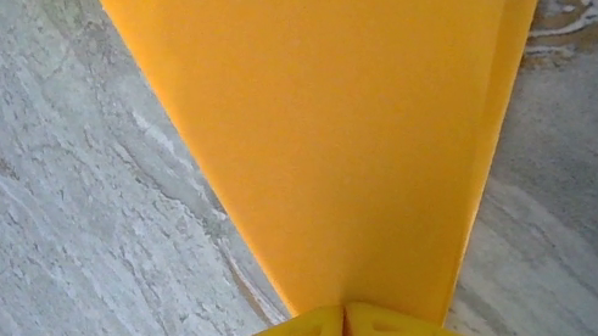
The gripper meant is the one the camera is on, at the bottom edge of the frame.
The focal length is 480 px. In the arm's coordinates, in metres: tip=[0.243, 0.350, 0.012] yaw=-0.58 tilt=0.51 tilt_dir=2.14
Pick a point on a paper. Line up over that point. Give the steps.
Paper: at (322, 122)
Going straight down, the gripper lands at: (353, 326)
Offset right in the image ≈ -0.003 m
Offset up in the image ≈ 0.041 m
Image right, in the arm's axes = (cos(yaw), sin(yaw)) = (cos(-0.58), sin(-0.58)) = (0.836, -0.548)
Image up, in the arm's axes = (-sin(yaw), cos(yaw)) = (0.548, 0.836)
Move = offset right × image right + offset up × image up = -0.003 × (0.836, -0.548) + 0.041 × (0.548, 0.836) = (0.020, 0.036) m
New position = tip + move = (0.243, 0.350) + (0.020, 0.036) = (0.263, 0.386) m
Distance to move = √(0.020² + 0.036²) = 0.041 m
Already lined up (within 0.02 m)? 0.041 ≥ 0.02, so no
